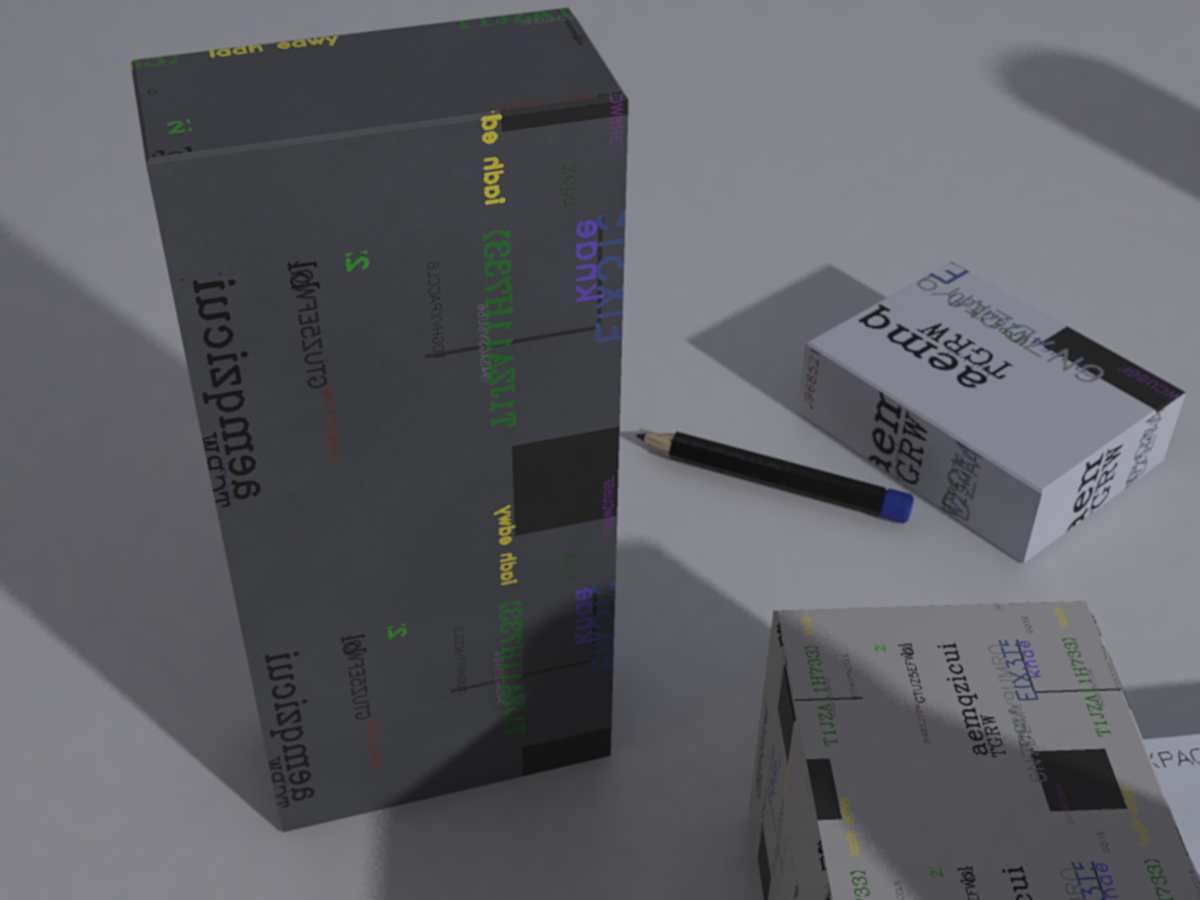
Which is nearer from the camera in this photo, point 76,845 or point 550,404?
point 550,404

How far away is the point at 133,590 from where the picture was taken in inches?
17.10

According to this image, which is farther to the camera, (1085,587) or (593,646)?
(1085,587)

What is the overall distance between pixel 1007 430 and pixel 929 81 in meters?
0.267

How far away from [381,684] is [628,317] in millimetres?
217

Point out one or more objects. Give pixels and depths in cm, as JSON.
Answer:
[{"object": "box", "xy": [988, 407], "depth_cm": 45.5}]

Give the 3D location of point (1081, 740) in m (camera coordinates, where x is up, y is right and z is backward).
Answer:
(-0.057, 0.094, -0.306)

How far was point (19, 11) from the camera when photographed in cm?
70.5

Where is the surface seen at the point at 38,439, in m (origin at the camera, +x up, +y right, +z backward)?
(0.003, -0.174, -0.482)

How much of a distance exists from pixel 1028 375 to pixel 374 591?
8.99 inches

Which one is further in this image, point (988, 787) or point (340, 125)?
point (988, 787)

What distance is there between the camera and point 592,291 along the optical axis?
29.6cm

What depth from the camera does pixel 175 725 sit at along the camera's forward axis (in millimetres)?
399

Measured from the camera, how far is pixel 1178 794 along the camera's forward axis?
1.155ft

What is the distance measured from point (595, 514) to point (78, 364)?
0.248m

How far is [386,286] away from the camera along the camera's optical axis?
282mm

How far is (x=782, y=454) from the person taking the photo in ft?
1.578

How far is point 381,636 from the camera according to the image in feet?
1.116
